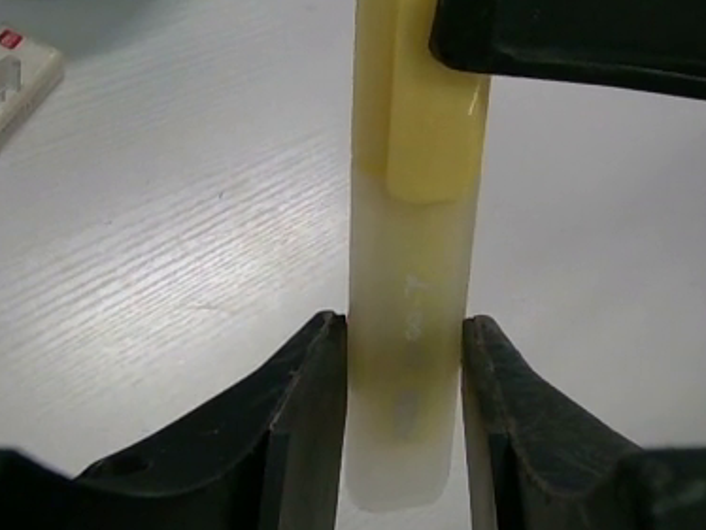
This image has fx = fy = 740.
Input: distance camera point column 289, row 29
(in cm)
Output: 40.2 cm.
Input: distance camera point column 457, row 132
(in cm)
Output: 12.3 cm.
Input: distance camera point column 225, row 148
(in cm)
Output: 36.2 cm.
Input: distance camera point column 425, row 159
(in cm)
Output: 12.5 cm.
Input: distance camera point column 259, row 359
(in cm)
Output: 32.7 cm.
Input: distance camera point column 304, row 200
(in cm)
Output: 36.3 cm.
